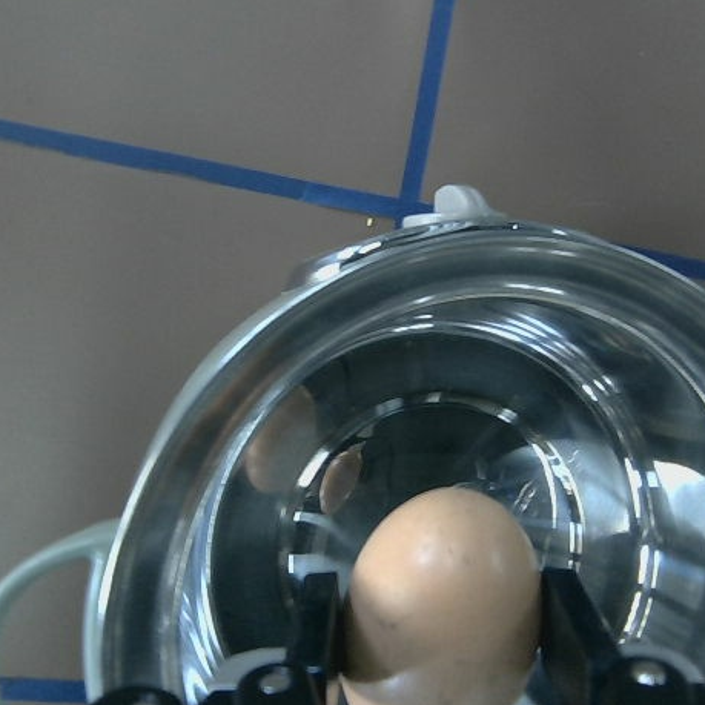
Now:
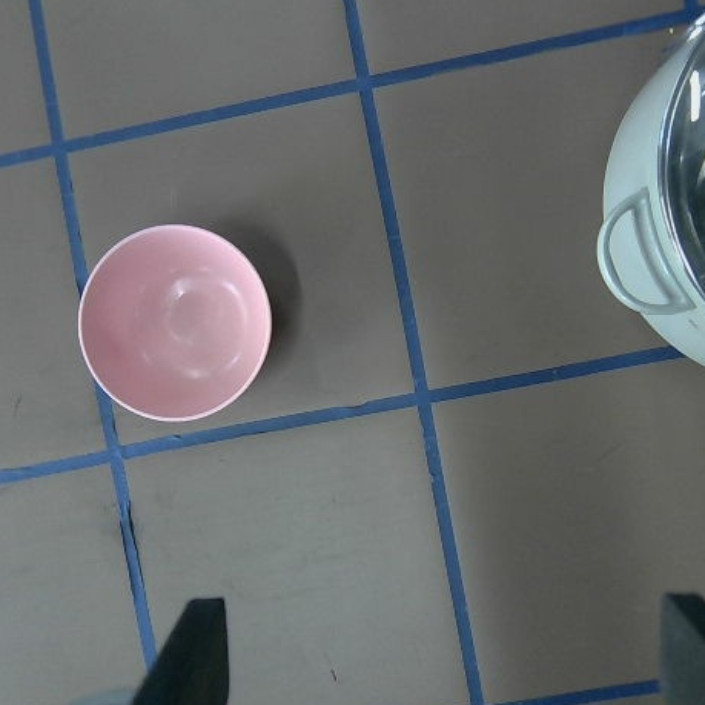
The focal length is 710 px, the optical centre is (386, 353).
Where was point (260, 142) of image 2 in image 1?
out of view
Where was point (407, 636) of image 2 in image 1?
out of view
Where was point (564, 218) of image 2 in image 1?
[120, 440]
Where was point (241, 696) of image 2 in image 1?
out of view
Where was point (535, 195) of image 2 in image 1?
[86, 389]
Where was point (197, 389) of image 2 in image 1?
out of view
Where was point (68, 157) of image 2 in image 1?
out of view
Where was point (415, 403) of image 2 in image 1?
out of view
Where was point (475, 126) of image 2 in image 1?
[26, 246]
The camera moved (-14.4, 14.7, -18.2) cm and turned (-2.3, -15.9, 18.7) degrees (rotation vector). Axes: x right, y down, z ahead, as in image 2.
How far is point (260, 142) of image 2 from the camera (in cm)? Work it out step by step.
In image 1: out of view, so can't triangulate
Estimated depth ≈ 53.9 cm
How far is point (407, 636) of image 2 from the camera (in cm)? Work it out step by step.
In image 1: out of view, so can't triangulate
Estimated depth ≈ 53.4 cm
